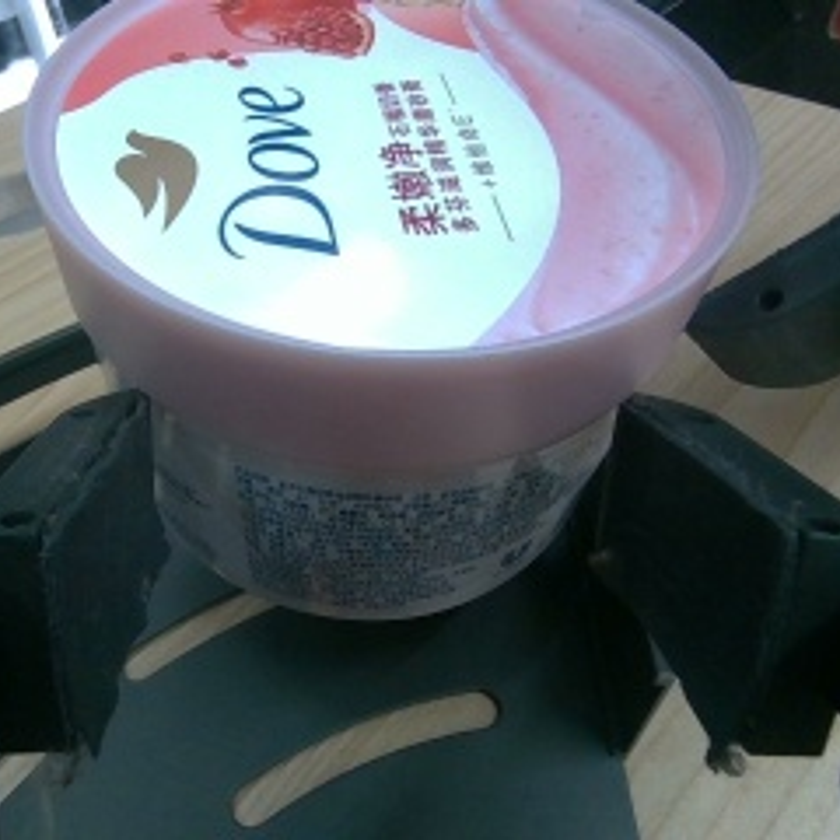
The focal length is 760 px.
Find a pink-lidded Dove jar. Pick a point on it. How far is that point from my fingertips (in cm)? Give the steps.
Where the fingertips would meet: at (376, 471), depth ≈ 11.4 cm
Pink-lidded Dove jar: at (397, 201), depth ≈ 8.2 cm
Ahead = object depth - fingertip depth = 8.2 - 11.4 = -3.2 cm
Right of the fingertips ≈ 0.0 cm
Down from the fingertips ≈ -3.1 cm
Distance = √(ahead² + right² + down²) = √((-3.2)² + 0.0² + (-3.1)²) = 4.5 cm
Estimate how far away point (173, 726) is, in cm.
16.0
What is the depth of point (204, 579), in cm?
18.2
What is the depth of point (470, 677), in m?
0.160
